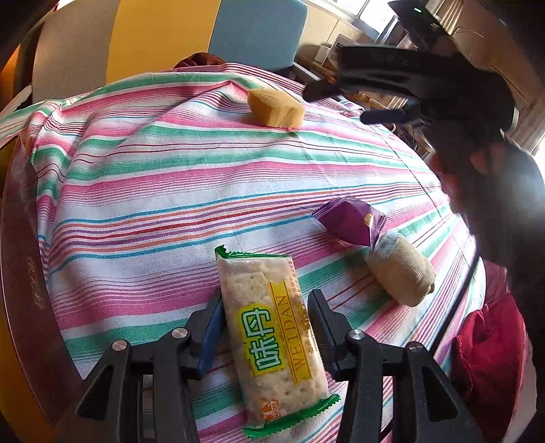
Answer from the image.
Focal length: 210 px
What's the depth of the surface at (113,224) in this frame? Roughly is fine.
0.11 m

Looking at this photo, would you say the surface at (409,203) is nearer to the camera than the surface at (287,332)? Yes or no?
No

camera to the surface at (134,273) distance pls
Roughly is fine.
0.10 m

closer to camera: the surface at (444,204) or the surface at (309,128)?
The surface at (309,128)

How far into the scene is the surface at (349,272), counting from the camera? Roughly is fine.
0.17 m

